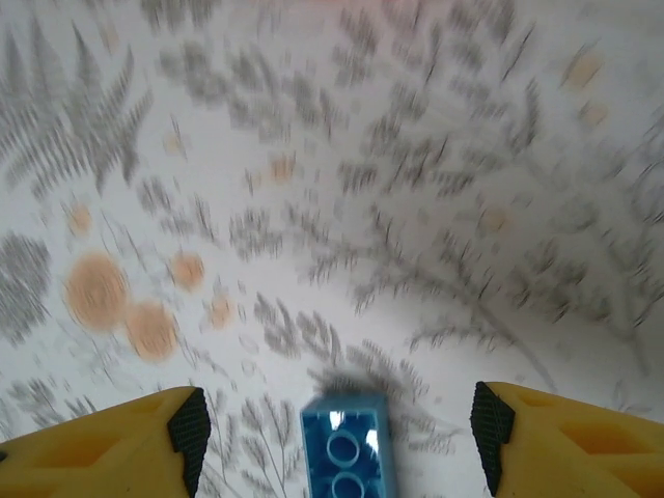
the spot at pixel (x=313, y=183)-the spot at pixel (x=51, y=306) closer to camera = The spot at pixel (x=313, y=183).
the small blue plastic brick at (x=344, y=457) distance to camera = 16 centimetres.
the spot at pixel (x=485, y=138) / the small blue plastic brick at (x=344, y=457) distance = 14 centimetres.
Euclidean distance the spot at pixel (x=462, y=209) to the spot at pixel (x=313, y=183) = 7 centimetres.
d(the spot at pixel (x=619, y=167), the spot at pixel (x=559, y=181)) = 2 centimetres.
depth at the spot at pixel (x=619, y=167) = 15 centimetres.
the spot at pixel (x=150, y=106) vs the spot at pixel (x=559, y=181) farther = The spot at pixel (x=150, y=106).
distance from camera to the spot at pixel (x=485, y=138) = 17 centimetres.
